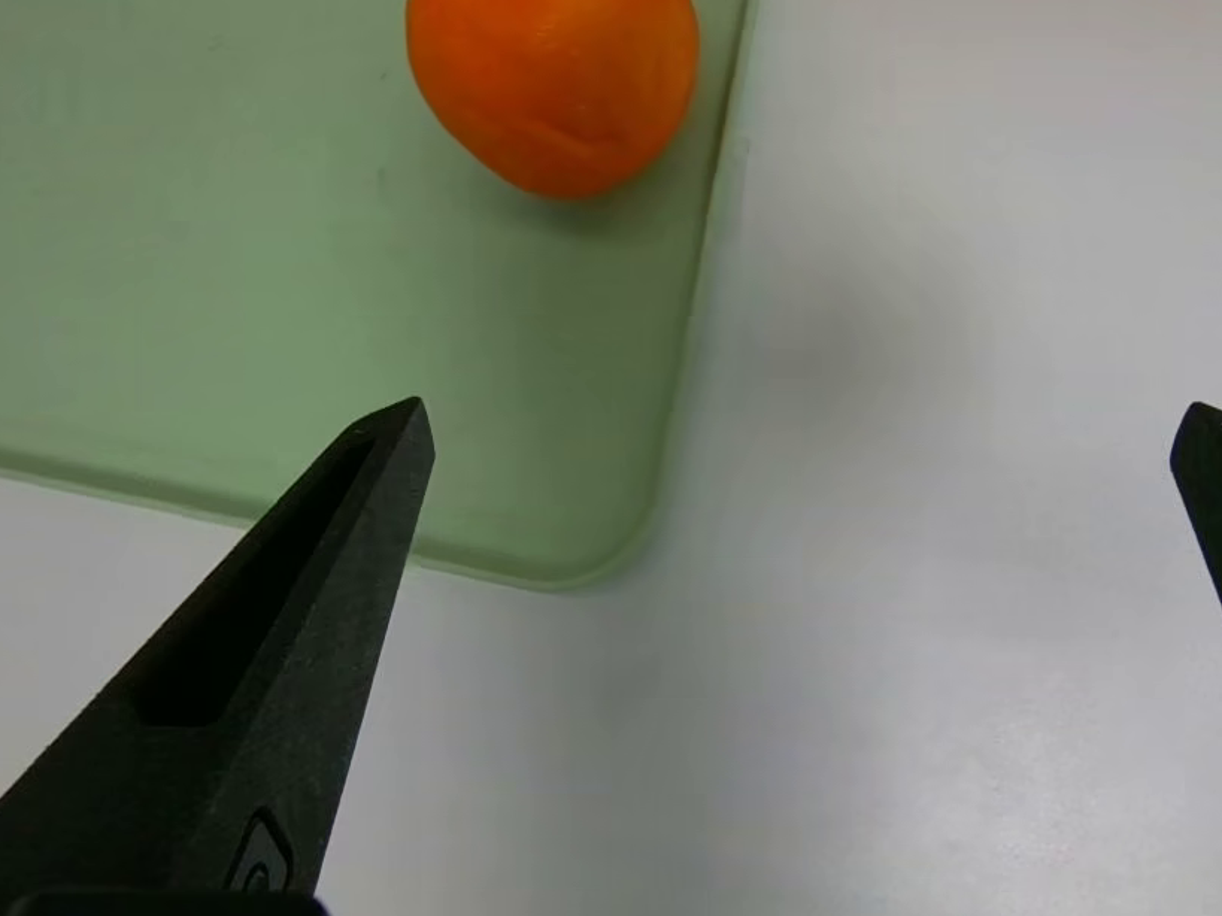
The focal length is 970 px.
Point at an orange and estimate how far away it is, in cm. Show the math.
Pixel: (554, 60)
Endpoints: (411, 67), (697, 67)
Apparent size = 697 - 411 = 286 px
Physical size ≈ 7.2 cm
Depth = focal length * physical size / apparent size = 970 * 7.2 / 286 = 24.4 cm
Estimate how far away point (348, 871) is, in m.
0.298
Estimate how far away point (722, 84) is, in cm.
28.9
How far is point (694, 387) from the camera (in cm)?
28.9
